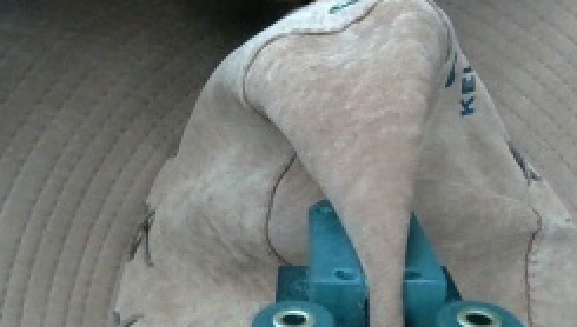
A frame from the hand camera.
| true distance the spot at <340, 163> to the spot at <354, 262> (cm) | 1.9 |
| lens-to-spot at <300, 215> distance (cm) | 14.4 |
| the spot at <425, 316> distance from lens (cm) | 8.1 |
| more distant: the spot at <340, 163> or the spot at <483, 321> | spot at <340, 163> |
| d(the spot at <300, 215>, the spot at <425, 316>) (cm) | 6.7 |
